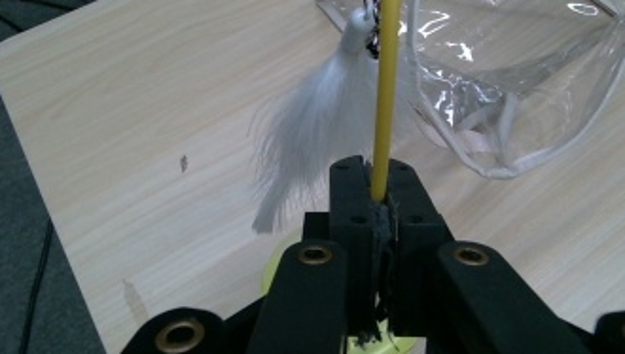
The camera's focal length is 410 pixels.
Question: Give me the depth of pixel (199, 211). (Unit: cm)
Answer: 34.0

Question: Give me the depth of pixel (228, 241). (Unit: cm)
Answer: 32.9

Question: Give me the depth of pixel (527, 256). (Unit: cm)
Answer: 31.5

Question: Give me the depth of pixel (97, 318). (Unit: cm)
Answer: 31.0

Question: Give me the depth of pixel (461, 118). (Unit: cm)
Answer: 35.7

